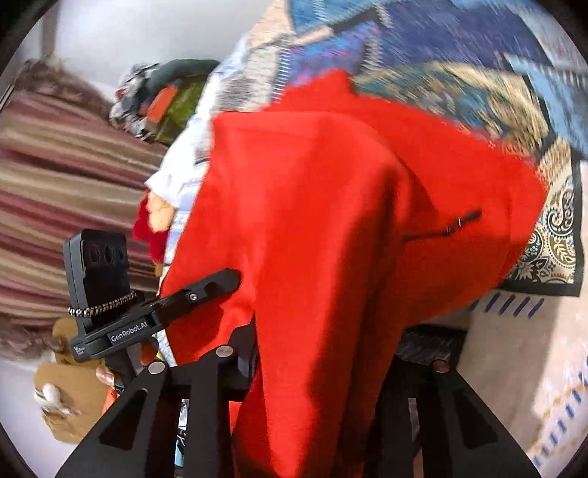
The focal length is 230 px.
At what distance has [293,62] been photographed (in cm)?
32.6

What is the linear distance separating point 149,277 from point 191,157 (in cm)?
151.2

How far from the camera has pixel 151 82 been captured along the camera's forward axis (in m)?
1.002

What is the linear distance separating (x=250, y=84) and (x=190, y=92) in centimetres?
122.4

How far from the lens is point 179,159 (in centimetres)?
55.2

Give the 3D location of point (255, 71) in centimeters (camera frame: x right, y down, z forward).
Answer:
(-7.9, -34.6, 37.7)

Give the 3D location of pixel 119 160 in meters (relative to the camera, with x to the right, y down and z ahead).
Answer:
(-1.348, -0.618, 1.323)

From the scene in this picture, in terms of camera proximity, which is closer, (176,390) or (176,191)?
(176,390)

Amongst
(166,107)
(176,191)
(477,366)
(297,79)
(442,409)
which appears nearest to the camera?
(442,409)

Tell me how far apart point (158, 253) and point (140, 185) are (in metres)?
1.341

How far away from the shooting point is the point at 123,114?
125.2cm

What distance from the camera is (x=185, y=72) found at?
1.075 meters

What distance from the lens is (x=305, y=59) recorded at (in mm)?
312

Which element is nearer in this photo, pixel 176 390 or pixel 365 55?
pixel 176 390

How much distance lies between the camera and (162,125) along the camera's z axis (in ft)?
3.980

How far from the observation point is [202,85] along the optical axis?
4.129ft

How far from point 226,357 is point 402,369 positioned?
64mm

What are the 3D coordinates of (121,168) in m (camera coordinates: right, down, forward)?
(-1.341, -0.562, 1.353)

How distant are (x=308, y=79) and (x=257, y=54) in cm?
18.7

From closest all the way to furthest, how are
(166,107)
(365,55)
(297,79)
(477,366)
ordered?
(477,366) → (365,55) → (297,79) → (166,107)

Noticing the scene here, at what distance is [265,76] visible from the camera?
0.361m

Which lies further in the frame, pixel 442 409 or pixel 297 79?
pixel 297 79

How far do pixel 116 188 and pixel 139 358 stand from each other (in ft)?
5.977
